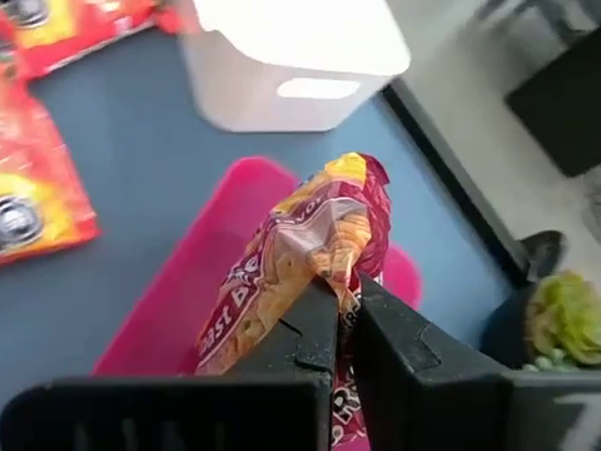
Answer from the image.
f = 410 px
The estimated distance from the red packet at pixel (302, 271) to the point at (445, 18) is 269 centimetres.
Of the point at (445, 18) and the red packet at pixel (302, 271), the shallower in depth is the red packet at pixel (302, 271).
From the viewpoint of this photo, the red bin at pixel (183, 312) is 22 centimetres away.
Measured from the camera, the point at (600, 211) sits behind the point at (287, 157) by 192 centimetres.
